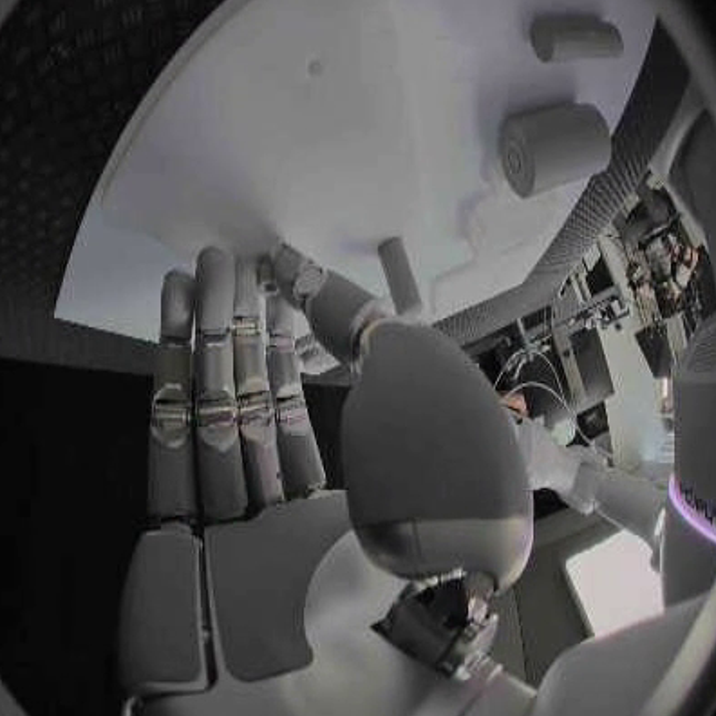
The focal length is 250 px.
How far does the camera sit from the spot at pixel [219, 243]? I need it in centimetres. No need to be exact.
10
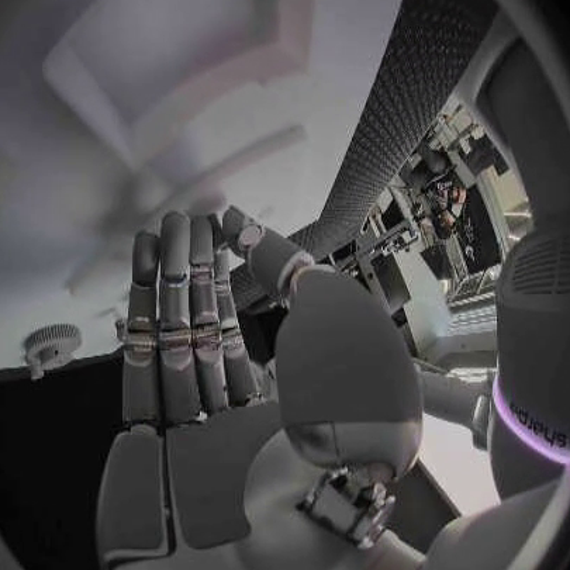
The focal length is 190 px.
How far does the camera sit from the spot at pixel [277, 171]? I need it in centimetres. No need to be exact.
12
